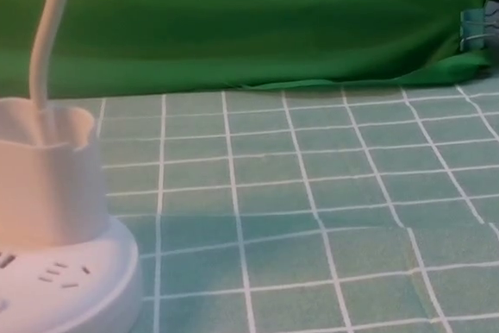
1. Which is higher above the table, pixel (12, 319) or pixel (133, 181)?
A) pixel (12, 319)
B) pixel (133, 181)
A
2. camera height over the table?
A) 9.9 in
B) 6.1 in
A
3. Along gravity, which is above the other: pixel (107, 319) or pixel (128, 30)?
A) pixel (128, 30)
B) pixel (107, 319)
A
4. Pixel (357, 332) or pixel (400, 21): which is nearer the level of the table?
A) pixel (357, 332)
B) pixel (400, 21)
A
